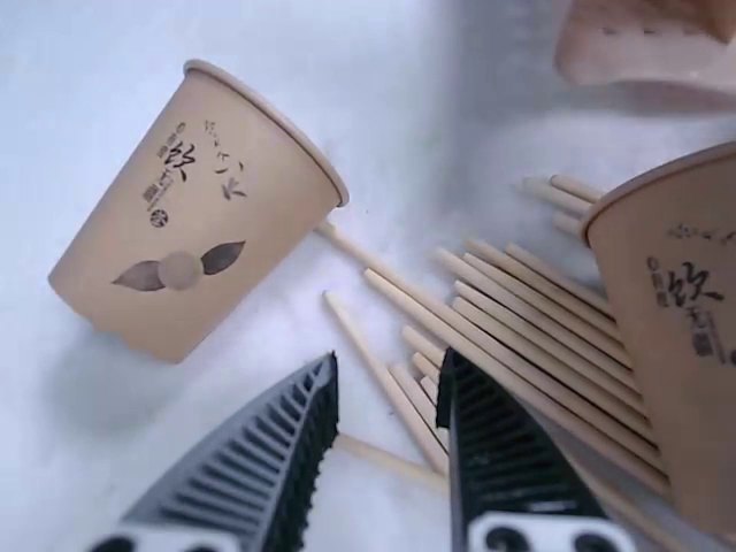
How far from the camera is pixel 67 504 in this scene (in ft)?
0.551

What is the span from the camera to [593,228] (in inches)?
5.62

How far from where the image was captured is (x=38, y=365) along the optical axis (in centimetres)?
18.8

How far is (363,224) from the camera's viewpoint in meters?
0.192

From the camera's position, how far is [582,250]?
0.583 feet

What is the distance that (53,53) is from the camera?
24.8cm

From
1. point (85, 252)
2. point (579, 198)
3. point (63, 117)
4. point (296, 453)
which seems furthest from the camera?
point (63, 117)

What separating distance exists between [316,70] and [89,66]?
10.8cm

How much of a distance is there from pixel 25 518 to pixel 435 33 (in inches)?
9.20

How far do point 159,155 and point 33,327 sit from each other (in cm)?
9.6

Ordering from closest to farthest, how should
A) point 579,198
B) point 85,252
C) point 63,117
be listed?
point 85,252 → point 579,198 → point 63,117

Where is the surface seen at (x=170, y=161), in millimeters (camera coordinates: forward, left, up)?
(145, 51, 30)

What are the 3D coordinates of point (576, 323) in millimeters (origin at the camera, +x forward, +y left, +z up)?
(165, -69, -17)

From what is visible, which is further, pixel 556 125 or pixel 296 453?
pixel 556 125

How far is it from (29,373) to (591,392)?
190 millimetres

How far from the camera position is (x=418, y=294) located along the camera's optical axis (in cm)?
17.6

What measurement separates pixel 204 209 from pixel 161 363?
6.7 centimetres

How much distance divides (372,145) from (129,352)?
11.8 centimetres

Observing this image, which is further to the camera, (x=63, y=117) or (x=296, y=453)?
(x=63, y=117)

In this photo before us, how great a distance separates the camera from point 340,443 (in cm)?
16.0

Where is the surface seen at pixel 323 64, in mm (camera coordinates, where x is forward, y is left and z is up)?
(223, 14, 87)

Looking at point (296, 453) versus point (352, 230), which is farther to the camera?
point (352, 230)

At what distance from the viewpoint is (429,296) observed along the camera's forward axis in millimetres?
175
